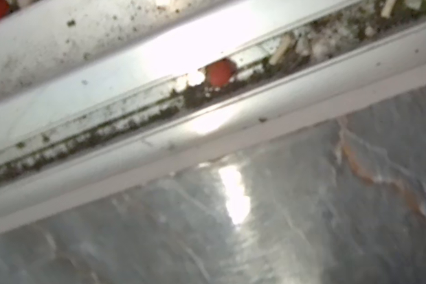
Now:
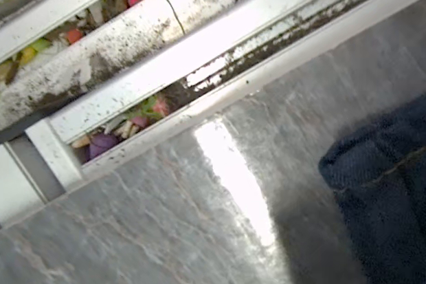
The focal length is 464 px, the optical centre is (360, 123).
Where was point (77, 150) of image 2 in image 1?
out of view
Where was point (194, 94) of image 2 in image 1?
out of view
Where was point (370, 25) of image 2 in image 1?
out of view
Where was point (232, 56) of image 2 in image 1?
out of view
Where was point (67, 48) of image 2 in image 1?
out of view
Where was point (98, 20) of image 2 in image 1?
out of view
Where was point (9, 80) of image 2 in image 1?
out of view
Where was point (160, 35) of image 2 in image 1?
out of view
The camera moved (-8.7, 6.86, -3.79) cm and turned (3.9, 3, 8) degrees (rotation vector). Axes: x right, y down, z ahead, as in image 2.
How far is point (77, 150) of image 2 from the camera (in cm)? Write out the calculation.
Same point in image 1: out of view, so can't triangulate
Depth by eye ≈ 16.7 cm
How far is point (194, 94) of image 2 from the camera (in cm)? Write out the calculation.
Same point in image 1: out of view, so can't triangulate
Depth by eye ≈ 16.6 cm
